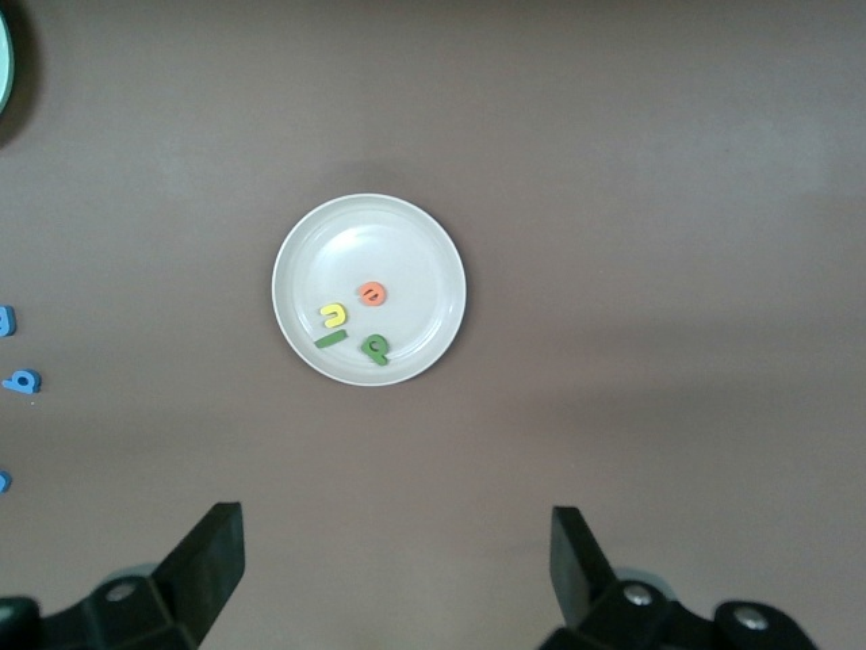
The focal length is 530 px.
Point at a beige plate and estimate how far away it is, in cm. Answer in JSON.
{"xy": [405, 251], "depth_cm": 54.8}
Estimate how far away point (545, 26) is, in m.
0.515
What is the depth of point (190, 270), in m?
0.558
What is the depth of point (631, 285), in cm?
56.0
